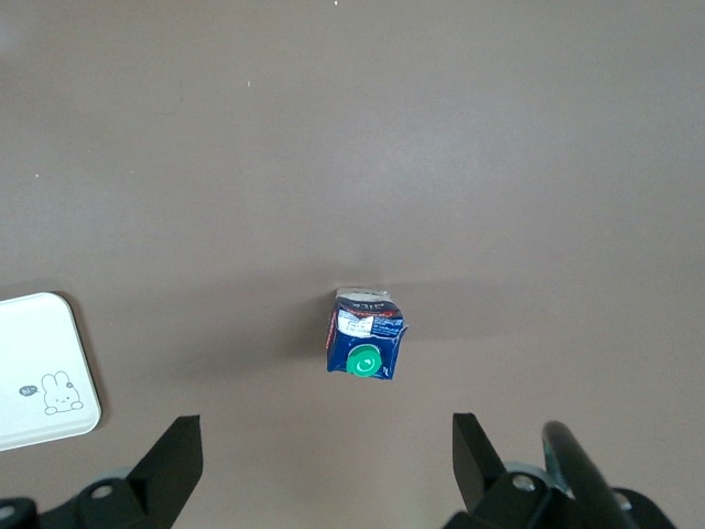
Is the green cap at a distance of less than 40 cm from the tips of the gripper fingers?
A. Yes B. No
A
